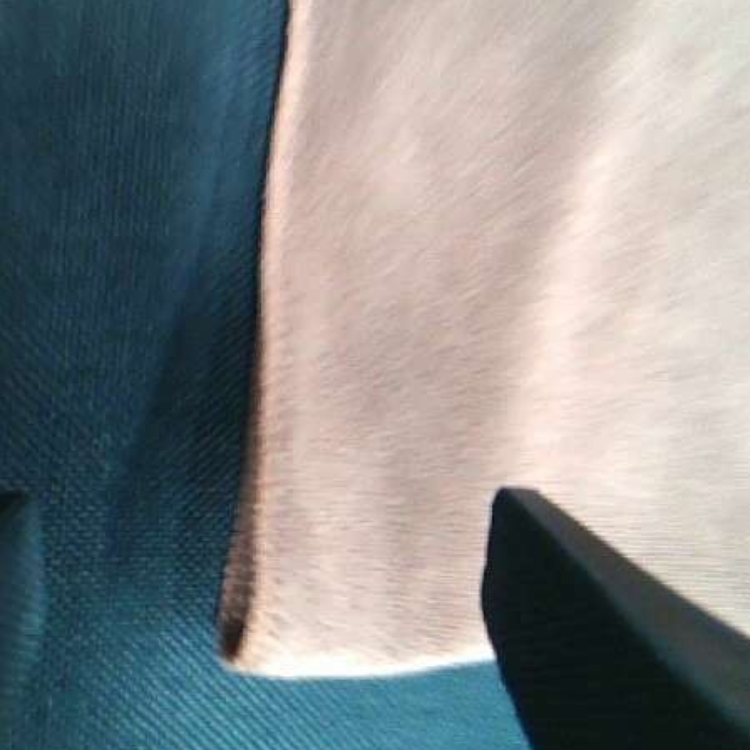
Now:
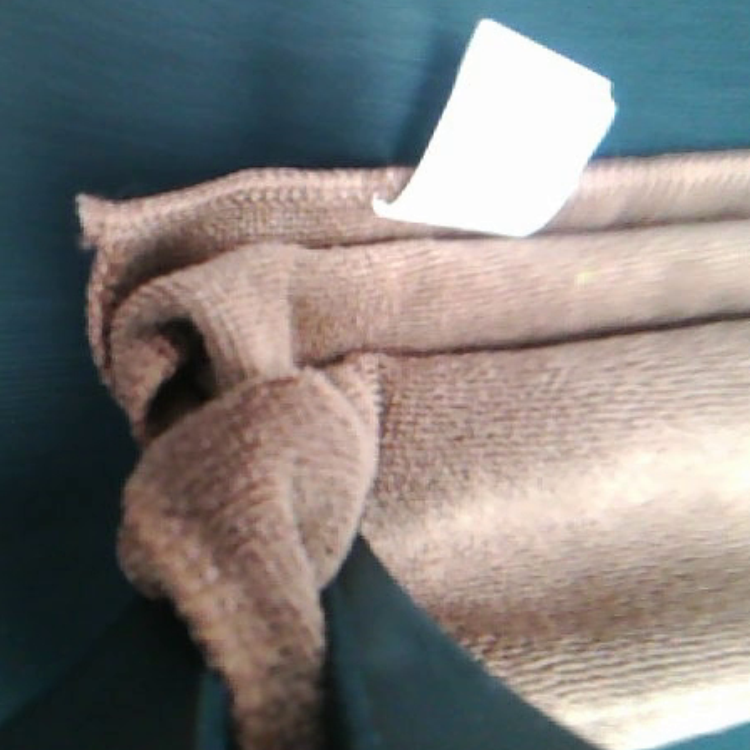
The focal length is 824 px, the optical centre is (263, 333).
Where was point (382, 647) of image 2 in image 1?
on the gripper
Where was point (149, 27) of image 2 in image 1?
out of view
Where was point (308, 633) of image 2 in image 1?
moved
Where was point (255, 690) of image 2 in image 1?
moved
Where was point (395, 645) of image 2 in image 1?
on the gripper
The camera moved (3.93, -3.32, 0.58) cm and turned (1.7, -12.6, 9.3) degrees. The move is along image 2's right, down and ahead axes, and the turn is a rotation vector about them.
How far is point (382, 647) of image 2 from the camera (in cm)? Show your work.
Same point in image 1: it moves with the camera, so can't triangulate
Depth ≈ 7.8 cm
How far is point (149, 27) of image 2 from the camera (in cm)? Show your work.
Same point in image 1: out of view, so can't triangulate
Depth ≈ 14.2 cm
